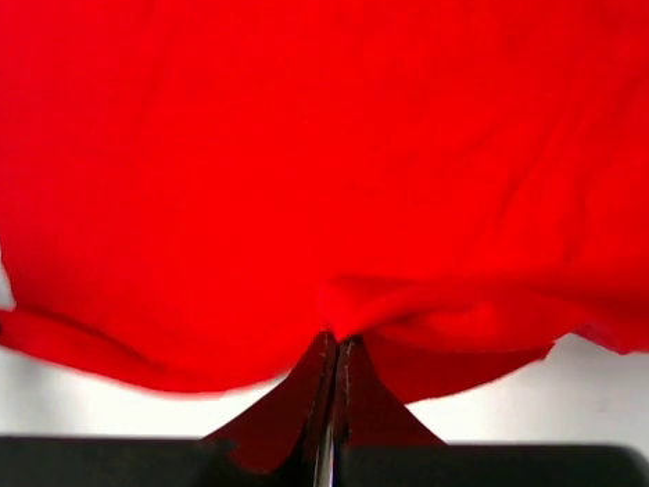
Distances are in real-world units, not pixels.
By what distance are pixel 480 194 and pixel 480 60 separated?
68mm

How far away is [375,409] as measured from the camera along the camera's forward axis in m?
0.089

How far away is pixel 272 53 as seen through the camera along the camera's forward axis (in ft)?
1.124

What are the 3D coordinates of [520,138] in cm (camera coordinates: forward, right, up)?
(27.4, 10.0, 5.3)

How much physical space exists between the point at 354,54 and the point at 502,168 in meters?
0.106

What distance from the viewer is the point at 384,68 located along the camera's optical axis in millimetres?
306

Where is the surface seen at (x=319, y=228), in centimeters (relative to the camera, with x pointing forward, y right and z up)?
(34.5, -0.3, 0.9)

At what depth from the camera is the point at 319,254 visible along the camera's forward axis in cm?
34.8

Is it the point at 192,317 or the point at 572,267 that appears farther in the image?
the point at 192,317

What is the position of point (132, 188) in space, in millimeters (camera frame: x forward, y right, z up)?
(425, -144, 41)

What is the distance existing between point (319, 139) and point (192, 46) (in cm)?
11.4

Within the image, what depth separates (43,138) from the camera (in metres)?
0.471

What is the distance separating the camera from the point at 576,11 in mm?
252

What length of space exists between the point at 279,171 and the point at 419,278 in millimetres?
113

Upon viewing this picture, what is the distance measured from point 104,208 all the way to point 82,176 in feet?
0.110

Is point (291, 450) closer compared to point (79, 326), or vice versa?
point (291, 450)

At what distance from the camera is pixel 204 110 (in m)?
0.376

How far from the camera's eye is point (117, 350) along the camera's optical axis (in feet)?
1.512

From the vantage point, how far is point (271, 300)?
375 mm

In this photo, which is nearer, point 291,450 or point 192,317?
point 291,450

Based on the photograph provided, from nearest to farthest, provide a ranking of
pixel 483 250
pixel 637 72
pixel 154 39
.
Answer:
1. pixel 637 72
2. pixel 483 250
3. pixel 154 39

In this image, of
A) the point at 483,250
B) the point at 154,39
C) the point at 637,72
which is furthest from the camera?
the point at 154,39

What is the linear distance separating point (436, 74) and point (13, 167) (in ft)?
1.288
